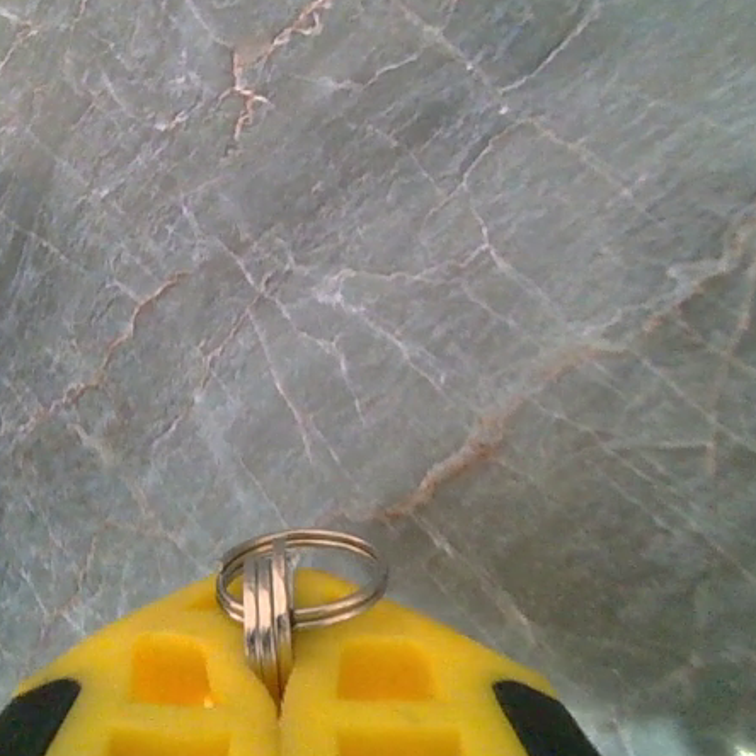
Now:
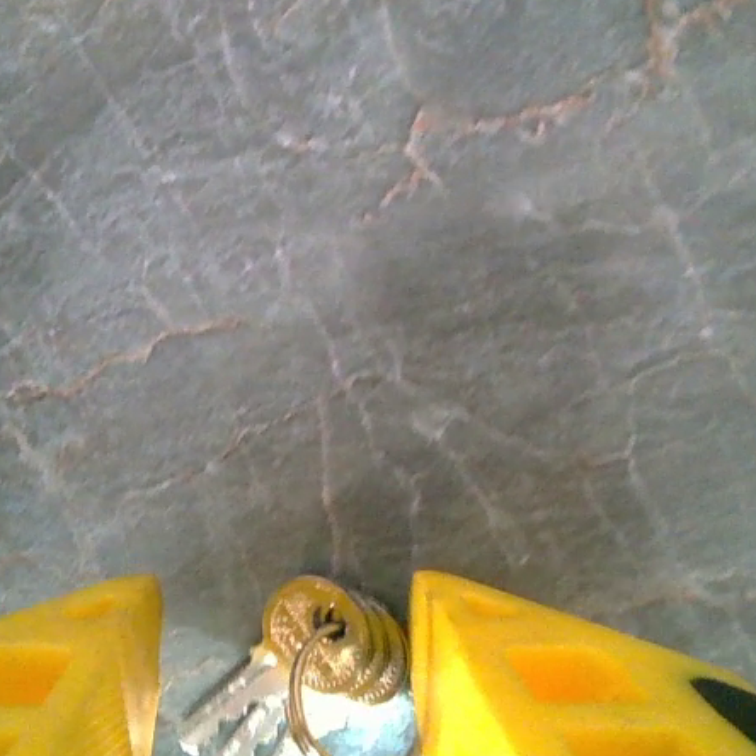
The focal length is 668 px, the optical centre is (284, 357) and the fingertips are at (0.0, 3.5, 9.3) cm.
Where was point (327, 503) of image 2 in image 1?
[282, 391]
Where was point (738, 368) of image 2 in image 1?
[543, 126]
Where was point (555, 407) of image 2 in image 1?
[414, 232]
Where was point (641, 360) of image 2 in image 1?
[463, 159]
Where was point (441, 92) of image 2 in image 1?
[243, 33]
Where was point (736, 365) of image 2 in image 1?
[540, 124]
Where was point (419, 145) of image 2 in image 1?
[243, 80]
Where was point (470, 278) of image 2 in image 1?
[313, 160]
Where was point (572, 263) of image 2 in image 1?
[380, 108]
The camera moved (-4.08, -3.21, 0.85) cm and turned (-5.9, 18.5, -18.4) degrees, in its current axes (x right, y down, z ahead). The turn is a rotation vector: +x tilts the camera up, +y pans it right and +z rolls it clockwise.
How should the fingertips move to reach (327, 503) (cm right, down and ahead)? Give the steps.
Same point in image 1: (282, 391)
Lens distortion: small
Without the rotation = (282, 391) rotated by (5.9, -18.5, 18.4) degrees = (62, 284)
Shift in x = 62 - 327 = -265 px
Pixels from centre = 62 - 284 = -222 px
Depth = (focal length * move right - pixels from centre * move ahead) / shift = (668 * (-4.08) - (-222) * 0.85) / (-265) = (-2725.44 - (-188.7)) / (-265) = -2536.74 / (-265) = 9.6 cm
Right of the camera = (x - centre x) * depth / focal length = (327 - 284) * 9.6 / 668 = 0.6 cm
Down from the camera = (y - centre y) * depth / focal length = (503 - 357) * 9.6 / 668 = 2.1 cm
Offset = (right, down, depth) - fingertips = (0.6, 2.1, 9.6) - (0.0, 3.5, 9.3) = (0.6, -1.4, 0.3) cm
Between the fingers? maybe
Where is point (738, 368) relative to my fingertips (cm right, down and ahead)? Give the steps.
Same point in image 1: (543, 126)
Lens distortion: small
Without the rotation = (543, 126) rotated by (5.9, -18.5, 18.4) degrees = (389, 127)
Shift in x = 389 - 738 = -349 px
Pixels from centre = 389 - 284 = 105 px
Depth = (focal length * move right - pixels from centre * move ahead) / shift = (668 * (-4.08) - 105 * 0.85) / (-349) = (-2725.44 - 89.25) / (-349) = -2814.69 / (-349) = 8.1 cm
Right of the camera = (x - centre x) * depth / focal length = (738 - 284) * 8.1 / 668 = 5.5 cm
Down from the camera = (y - centre y) * depth / focal length = (368 - 357) * 8.1 / 668 = 0.1 cm
Offset = (right, down, depth) - fingertips = (5.5, 0.1, 8.1) - (0.0, 3.5, 9.3) = (5.5, -3.4, -1.2) cm
Between the fingers? no
